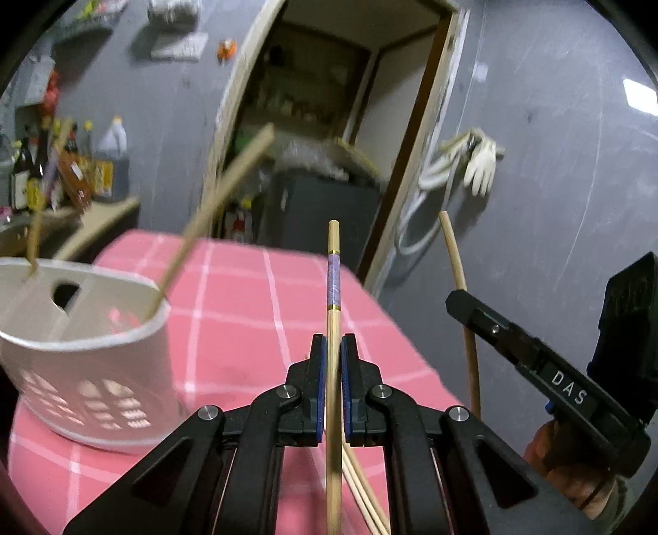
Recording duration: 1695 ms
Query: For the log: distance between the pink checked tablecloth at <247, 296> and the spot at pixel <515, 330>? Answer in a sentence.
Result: Going straight from the pink checked tablecloth at <247, 296> to the spot at pixel <515, 330> covers 320 millimetres.
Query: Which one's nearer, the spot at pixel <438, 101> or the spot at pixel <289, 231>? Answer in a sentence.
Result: Between the spot at pixel <438, 101> and the spot at pixel <289, 231>, the lens is nearest to the spot at pixel <438, 101>.
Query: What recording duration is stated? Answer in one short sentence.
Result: The recording duration is 1695 ms.
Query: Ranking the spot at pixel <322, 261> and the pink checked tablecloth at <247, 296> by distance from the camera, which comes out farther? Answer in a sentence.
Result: Ranking the spot at pixel <322, 261> and the pink checked tablecloth at <247, 296> by depth, the farther comes out as the spot at pixel <322, 261>.
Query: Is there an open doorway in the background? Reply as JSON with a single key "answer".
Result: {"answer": "yes"}
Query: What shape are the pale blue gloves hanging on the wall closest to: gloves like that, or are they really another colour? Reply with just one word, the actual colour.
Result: White
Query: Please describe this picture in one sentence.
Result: A black gripper holds a thin wooden stick over a table with a pink checked cloth and a white basket, while another black gripper on the right holds a second stick in a grey-walled room.
